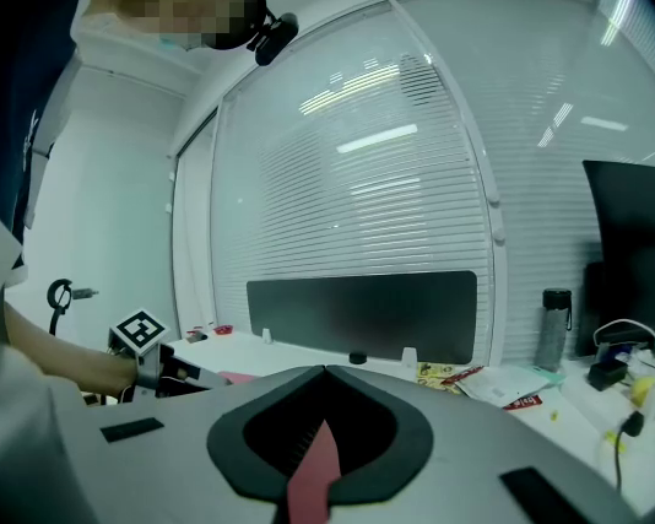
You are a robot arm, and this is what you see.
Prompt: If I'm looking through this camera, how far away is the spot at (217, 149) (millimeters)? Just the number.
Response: 1003

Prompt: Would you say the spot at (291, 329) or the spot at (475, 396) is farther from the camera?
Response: spot at (291, 329)

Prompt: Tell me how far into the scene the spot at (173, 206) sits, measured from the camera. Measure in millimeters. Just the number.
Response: 1484

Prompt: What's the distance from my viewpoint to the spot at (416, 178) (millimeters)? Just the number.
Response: 462

